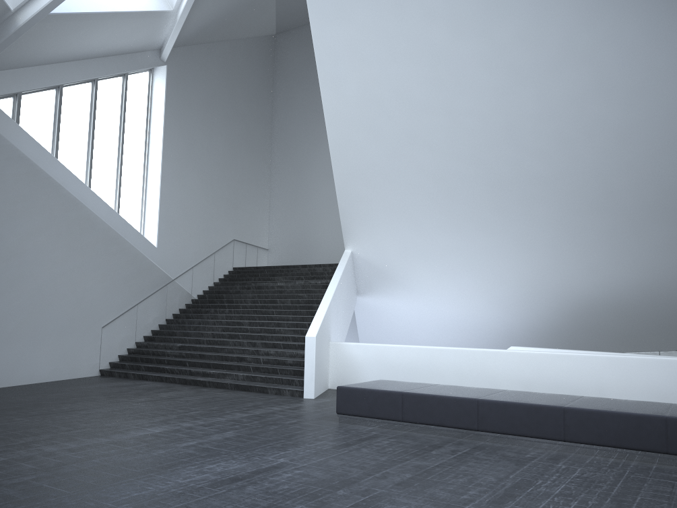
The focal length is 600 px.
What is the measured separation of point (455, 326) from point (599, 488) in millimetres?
12189

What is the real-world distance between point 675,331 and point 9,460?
1314 centimetres

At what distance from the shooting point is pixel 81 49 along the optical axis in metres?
14.6

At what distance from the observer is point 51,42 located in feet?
43.2

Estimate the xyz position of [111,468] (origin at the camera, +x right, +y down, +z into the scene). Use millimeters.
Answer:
(-2389, 2258, 6282)

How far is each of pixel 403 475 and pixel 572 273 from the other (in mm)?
9112

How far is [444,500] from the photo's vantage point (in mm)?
5408

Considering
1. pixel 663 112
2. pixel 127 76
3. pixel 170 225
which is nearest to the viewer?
pixel 663 112

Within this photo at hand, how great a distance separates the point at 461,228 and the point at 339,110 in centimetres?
414

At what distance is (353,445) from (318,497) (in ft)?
7.75

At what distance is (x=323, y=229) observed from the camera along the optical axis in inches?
992

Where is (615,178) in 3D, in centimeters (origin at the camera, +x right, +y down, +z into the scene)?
(529, -143, 1141)

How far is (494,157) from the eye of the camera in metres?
12.6

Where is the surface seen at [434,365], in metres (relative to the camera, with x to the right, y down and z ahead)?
(2.04, 2.36, 12.65)

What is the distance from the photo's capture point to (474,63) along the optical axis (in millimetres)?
11247

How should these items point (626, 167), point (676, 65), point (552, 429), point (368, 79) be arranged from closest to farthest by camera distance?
point (552, 429) < point (676, 65) < point (626, 167) < point (368, 79)

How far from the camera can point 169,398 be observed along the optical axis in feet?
38.5

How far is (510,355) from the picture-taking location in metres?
11.8

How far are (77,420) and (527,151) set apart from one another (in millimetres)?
9501

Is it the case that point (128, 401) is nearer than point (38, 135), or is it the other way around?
point (128, 401)

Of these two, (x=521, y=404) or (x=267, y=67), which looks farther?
(x=267, y=67)

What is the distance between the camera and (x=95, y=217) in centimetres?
1577

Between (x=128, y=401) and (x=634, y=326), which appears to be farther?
(x=634, y=326)
